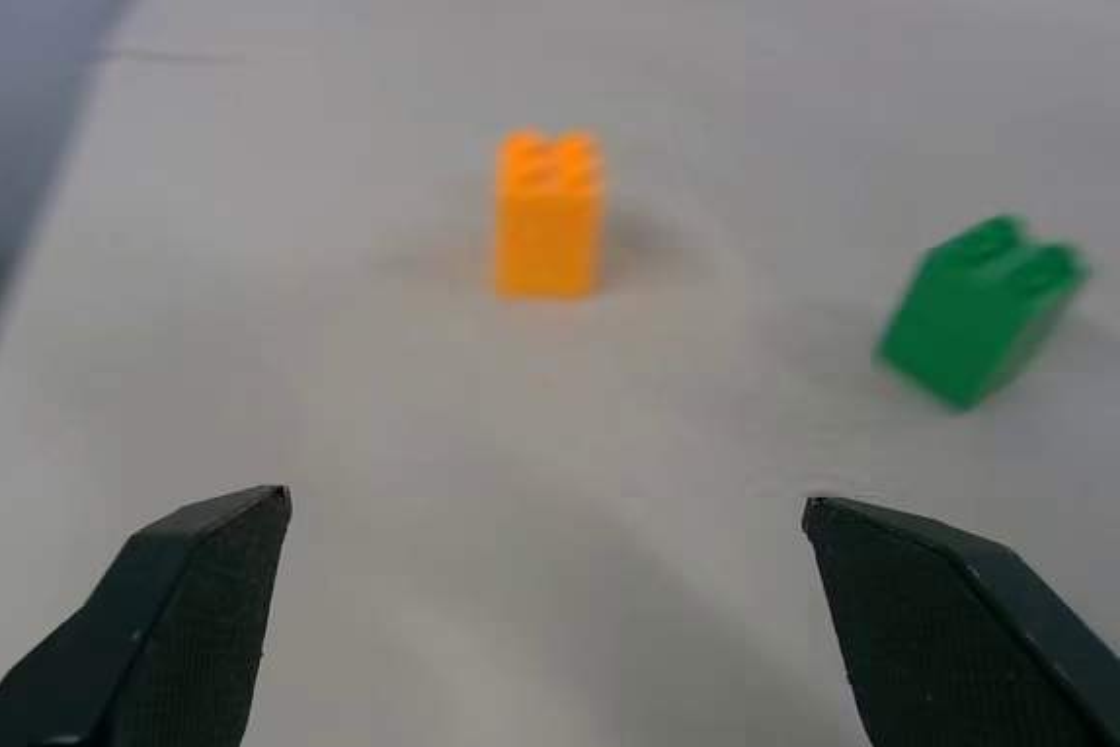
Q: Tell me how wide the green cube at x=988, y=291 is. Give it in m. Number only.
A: 0.04
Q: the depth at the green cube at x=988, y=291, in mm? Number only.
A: 198
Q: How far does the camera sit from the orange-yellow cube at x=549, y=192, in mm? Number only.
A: 228
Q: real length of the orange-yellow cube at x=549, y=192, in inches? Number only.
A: 2
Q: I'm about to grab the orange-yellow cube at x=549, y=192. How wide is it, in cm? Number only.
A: 3
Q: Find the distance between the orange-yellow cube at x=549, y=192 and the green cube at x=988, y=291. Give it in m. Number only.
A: 0.12
